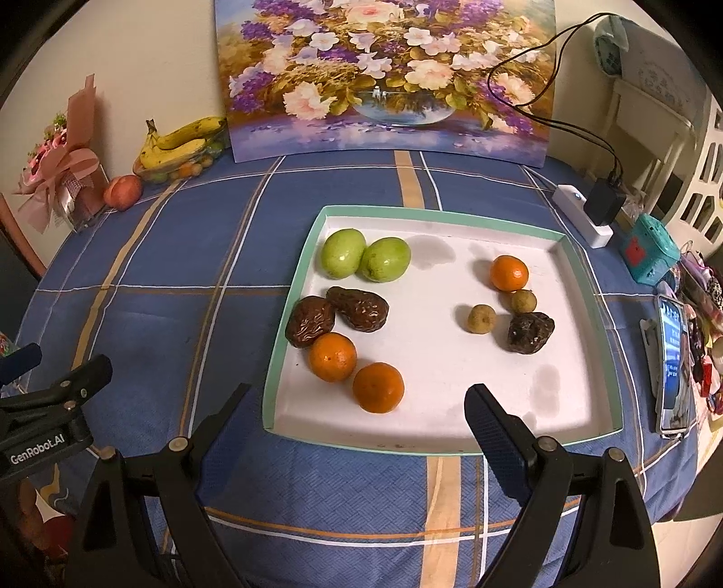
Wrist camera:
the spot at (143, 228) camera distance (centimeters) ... 34.2
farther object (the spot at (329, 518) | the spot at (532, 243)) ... spot at (532, 243)
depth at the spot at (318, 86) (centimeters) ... 33.3
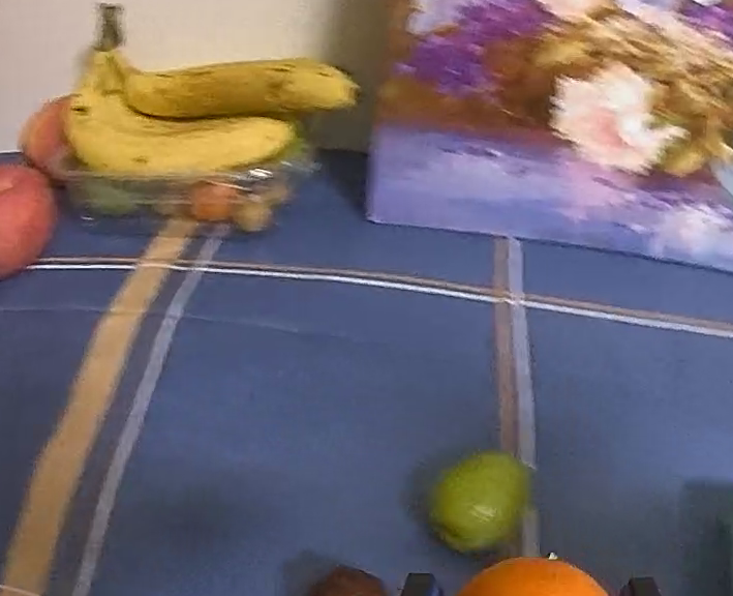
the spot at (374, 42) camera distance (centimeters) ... 45.4
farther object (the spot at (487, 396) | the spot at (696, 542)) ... spot at (487, 396)
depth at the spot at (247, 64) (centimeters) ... 40.9
